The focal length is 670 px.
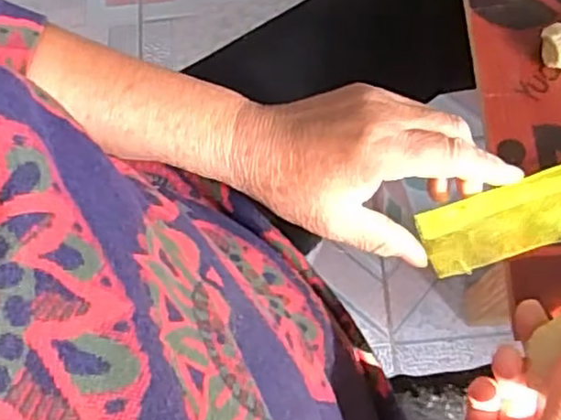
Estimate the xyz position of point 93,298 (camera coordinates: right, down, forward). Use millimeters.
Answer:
(-49, 23, 180)

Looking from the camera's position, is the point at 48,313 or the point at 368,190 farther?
the point at 368,190

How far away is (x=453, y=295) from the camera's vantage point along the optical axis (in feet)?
2.701

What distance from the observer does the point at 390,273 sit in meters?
0.856

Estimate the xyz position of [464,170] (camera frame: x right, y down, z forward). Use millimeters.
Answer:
(93, -20, 330)

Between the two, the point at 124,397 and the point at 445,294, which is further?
the point at 445,294

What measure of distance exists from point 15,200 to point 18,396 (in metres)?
0.050

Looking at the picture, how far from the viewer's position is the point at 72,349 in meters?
0.167

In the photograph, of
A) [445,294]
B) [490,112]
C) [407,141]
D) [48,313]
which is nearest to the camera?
[48,313]

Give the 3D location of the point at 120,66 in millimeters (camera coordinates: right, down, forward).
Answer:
(-84, -76, 354)

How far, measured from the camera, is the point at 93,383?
0.546ft

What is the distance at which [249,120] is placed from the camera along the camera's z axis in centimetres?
35.0

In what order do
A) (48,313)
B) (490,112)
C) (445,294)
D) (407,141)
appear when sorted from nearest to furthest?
(48,313)
(407,141)
(490,112)
(445,294)

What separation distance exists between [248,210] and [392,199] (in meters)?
0.502

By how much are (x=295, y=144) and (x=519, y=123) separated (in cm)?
14.1

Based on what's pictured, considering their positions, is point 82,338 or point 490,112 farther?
point 490,112

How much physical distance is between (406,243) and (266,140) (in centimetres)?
9.3

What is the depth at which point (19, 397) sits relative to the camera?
15.0 centimetres

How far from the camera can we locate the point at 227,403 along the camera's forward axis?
212mm

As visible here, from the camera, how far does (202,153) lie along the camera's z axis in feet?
1.138

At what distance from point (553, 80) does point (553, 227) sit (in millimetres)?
94

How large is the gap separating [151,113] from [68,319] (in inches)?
7.57

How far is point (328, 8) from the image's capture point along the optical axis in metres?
0.552
